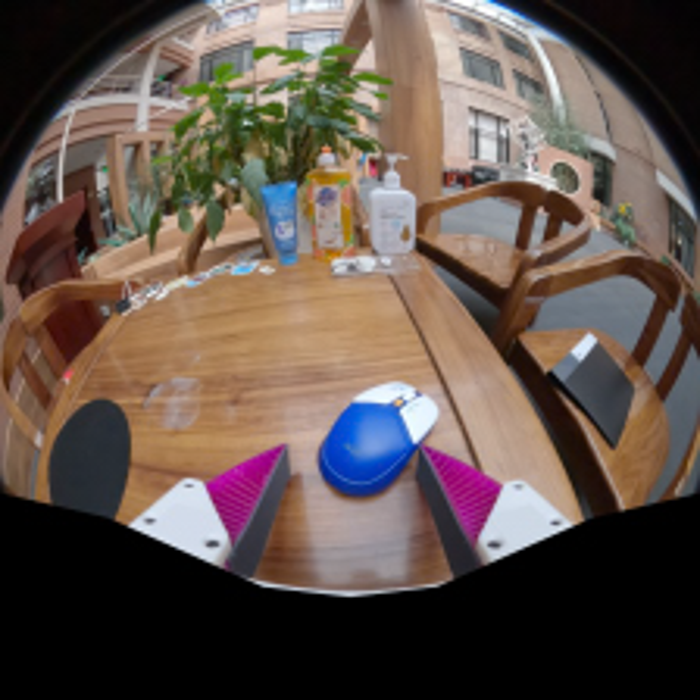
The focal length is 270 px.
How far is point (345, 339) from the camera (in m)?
0.317
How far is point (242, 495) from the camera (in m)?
0.102
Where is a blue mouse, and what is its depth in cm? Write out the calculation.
Pixel: (370, 442)
Edges: (341, 413), (407, 461)
Apparent size = √((407 - 341)² + (461 - 413)²) = 82 px
True size ≈ 5.7 cm
Depth = focal length · true size / apparent size = 270 · 5.7 / 82 = 18.8 cm
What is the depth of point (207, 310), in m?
0.391
